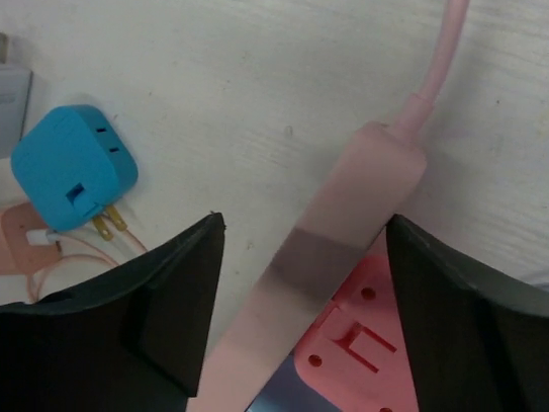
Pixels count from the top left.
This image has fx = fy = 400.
> Annotating this image, I draw a line starting at the blue plug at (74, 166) and ending at the gripper. Does it head right or left?
right
> Which way, left or right in the image, would the blue plug be shoved if the long pink power strip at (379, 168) were pushed straight into it?
left
> Which image half, right or left, should the arm drop a lid in so it is on the other side from the long pink power strip?
left
> If a lamp at the camera lit two equally pale objects, which would get less light, the blue plug or the long pink power strip?
the blue plug
> If the long pink power strip gets picked up only if it is not farther from the camera than the blue plug, does the long pink power strip get picked up?
yes
